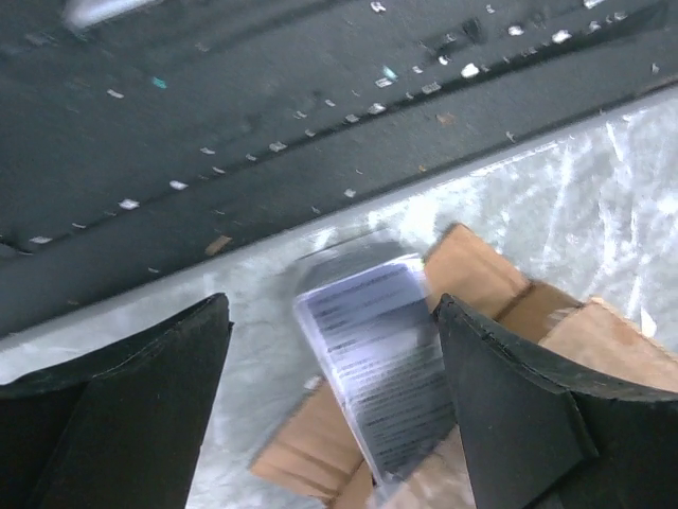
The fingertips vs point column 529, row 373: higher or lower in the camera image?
In the camera image, the fingertips appear higher than point column 529, row 373.

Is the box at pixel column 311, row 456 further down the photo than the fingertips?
Yes.

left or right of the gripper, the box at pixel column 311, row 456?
Left, no doubt.

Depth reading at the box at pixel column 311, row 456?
Somewhere near 0.220 metres.

